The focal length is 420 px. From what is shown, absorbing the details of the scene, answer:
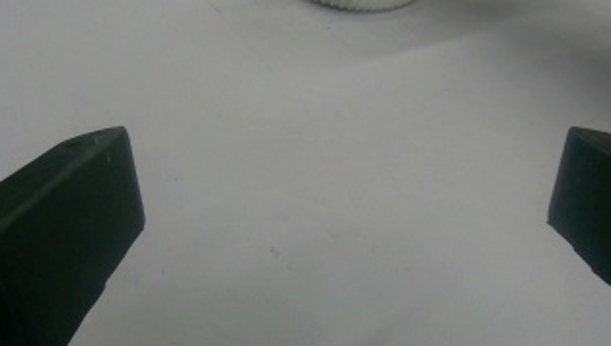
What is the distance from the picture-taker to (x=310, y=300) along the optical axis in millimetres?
163

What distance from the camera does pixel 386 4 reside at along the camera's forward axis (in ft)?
1.008

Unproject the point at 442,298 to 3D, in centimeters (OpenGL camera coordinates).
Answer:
(5.7, -5.2, -17.2)

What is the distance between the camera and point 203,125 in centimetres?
21.3

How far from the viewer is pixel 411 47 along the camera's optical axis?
29.1 cm

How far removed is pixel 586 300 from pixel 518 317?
0.038 meters

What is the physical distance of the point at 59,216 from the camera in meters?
0.064

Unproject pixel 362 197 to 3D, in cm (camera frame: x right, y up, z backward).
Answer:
(2.7, -1.2, -19.9)

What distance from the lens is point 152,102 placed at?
218 millimetres

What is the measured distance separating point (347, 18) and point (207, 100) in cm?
13.3

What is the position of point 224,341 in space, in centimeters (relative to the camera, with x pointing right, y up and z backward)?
(-2.8, -5.9, -14.9)

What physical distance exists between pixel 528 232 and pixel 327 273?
105mm

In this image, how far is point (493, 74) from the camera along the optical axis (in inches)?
11.26

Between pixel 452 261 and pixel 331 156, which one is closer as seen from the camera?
pixel 452 261

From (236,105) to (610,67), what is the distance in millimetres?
297

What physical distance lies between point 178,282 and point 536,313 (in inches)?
5.77

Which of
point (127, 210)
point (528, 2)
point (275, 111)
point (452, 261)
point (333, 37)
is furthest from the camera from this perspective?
point (528, 2)

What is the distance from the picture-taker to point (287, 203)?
0.191m

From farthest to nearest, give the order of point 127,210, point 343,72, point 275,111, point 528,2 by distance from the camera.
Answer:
1. point 528,2
2. point 343,72
3. point 275,111
4. point 127,210

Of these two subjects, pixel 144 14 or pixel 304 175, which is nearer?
pixel 304 175

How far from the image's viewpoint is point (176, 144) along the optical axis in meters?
0.203

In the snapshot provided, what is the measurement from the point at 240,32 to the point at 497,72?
0.177 meters

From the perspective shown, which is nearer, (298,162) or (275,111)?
(298,162)
